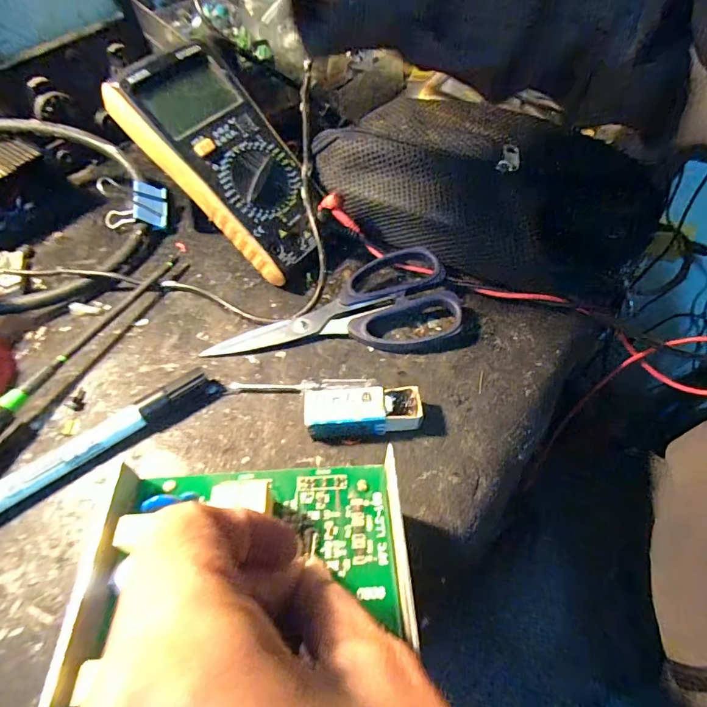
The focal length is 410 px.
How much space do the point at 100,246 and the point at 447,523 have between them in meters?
0.365

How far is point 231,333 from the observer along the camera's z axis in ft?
0.990

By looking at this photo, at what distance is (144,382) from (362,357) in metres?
0.149

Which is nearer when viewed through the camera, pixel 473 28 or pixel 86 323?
pixel 473 28

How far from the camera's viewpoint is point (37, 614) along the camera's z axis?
203 mm

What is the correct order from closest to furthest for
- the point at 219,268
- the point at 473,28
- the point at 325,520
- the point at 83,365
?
1. the point at 325,520
2. the point at 473,28
3. the point at 83,365
4. the point at 219,268

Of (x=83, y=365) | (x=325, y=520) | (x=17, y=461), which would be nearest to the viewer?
(x=325, y=520)

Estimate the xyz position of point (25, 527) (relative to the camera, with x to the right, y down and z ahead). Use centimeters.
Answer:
(-18.0, 9.6, 22.7)

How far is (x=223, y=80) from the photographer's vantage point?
299mm

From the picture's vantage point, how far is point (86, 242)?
37.3cm

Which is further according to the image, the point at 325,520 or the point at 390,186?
the point at 390,186

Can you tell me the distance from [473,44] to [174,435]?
273 millimetres

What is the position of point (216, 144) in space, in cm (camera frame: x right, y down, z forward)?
(-9.6, -14.6, 28.9)

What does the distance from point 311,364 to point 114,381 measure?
0.134 meters

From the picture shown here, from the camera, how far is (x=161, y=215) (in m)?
0.367

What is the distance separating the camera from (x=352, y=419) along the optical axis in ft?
0.778

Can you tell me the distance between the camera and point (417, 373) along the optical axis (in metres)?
0.275

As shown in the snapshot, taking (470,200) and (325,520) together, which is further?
(470,200)

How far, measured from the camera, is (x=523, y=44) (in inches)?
8.32

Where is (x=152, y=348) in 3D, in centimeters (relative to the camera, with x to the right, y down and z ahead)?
(-14.5, -0.4, 29.7)

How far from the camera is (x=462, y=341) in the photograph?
0.287 m

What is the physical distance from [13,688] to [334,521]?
0.552ft

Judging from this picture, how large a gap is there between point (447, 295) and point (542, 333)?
7.2 centimetres
